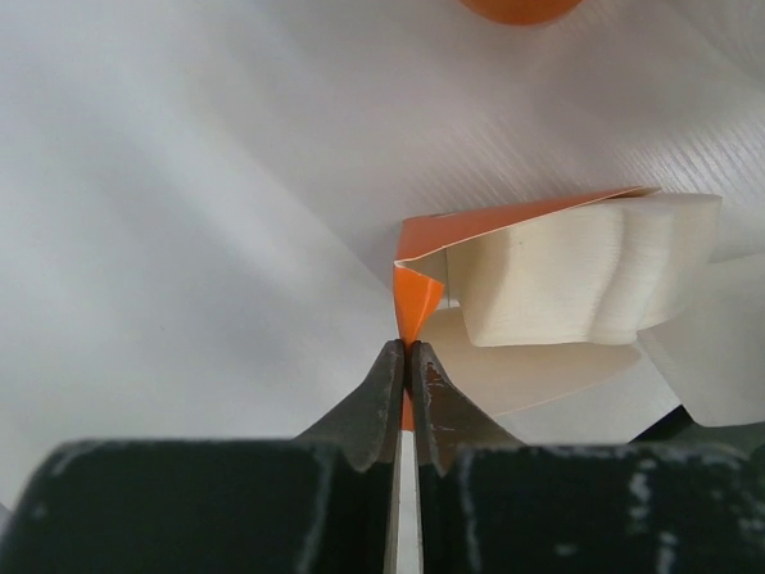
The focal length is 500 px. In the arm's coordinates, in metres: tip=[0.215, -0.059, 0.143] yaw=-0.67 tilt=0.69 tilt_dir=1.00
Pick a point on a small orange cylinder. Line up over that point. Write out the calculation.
Small orange cylinder: at (520, 3)
Spot straight below the gripper: (431, 278)
Gap right in the picture ≈ 0.043 m
Gap up in the picture ≈ 0.136 m
Picture right, in the arm's axes = (cos(yaw), sin(yaw)) = (cos(-0.67), sin(-0.67)) = (0.784, -0.621)
Picture up, in the arm's axes = (-sin(yaw), cos(yaw)) = (0.621, 0.784)
Move = gap right × picture right + gap up × picture up = 0.043 × (0.784, -0.621) + 0.136 × (0.621, 0.784) = (0.118, 0.080) m
New position = tip + move = (0.215, -0.059) + (0.118, 0.080) = (0.333, 0.021) m
Length of the move = √(0.118² + 0.080²) = 0.143 m
Lined up before moving (within 0.02 m)? 0.143 ≥ 0.02, so no
